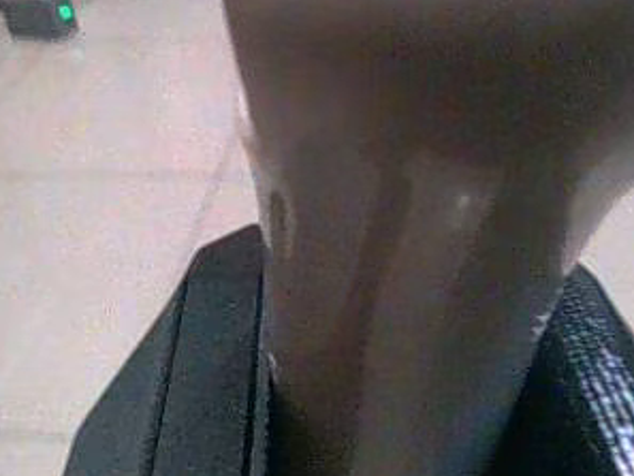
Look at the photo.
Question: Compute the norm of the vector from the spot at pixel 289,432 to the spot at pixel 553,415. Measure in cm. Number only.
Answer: 2.1

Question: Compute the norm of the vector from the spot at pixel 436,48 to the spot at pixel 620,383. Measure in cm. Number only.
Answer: 2.9

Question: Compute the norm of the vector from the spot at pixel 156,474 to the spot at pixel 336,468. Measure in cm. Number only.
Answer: 1.6

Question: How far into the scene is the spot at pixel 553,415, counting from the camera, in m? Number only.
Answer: 0.067

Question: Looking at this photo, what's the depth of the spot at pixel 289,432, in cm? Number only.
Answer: 7.2

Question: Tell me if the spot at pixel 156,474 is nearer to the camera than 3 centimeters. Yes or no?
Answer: No.

